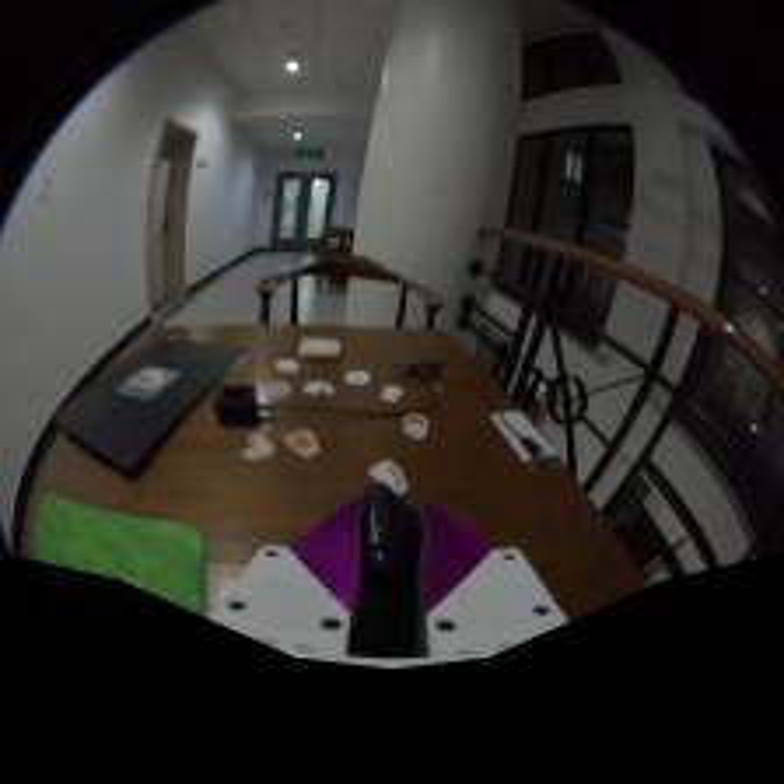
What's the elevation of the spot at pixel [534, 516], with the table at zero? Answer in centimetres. 0.0 cm
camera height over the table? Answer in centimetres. 23.0 cm
